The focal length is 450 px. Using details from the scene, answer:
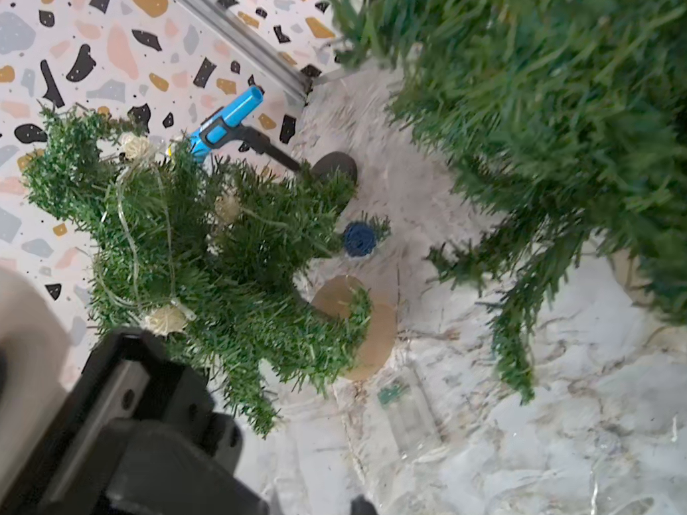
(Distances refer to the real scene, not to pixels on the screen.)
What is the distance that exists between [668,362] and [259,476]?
0.471m

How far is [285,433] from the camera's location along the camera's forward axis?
578 millimetres

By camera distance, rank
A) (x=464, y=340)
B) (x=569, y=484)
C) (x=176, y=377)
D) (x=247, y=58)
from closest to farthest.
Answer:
(x=176, y=377) → (x=569, y=484) → (x=464, y=340) → (x=247, y=58)

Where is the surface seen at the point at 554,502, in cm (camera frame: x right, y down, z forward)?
(16.2, 17.7, 35.3)

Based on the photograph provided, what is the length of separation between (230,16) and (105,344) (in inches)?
31.30

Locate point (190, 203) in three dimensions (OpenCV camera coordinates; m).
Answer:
(-0.129, -0.042, 0.366)

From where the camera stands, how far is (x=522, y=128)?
0.516ft

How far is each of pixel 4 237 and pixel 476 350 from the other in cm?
66.2

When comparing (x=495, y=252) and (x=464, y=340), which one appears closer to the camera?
(x=495, y=252)

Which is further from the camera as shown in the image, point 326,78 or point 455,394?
point 326,78

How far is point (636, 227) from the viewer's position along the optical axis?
0.551 ft

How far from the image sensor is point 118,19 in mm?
698

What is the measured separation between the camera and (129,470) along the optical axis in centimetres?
10.1

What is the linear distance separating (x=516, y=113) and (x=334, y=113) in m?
0.655

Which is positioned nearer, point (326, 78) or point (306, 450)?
point (306, 450)

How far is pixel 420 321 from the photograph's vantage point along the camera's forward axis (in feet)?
1.632

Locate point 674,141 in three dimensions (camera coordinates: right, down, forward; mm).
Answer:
(116, -38, 168)

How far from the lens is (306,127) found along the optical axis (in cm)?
82.7

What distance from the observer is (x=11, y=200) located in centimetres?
62.4

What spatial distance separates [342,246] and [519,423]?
0.207 m

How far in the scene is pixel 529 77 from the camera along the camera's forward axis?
14.2 centimetres

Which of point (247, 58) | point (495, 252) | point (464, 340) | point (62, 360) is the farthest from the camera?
point (247, 58)

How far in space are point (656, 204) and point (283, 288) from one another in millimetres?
303
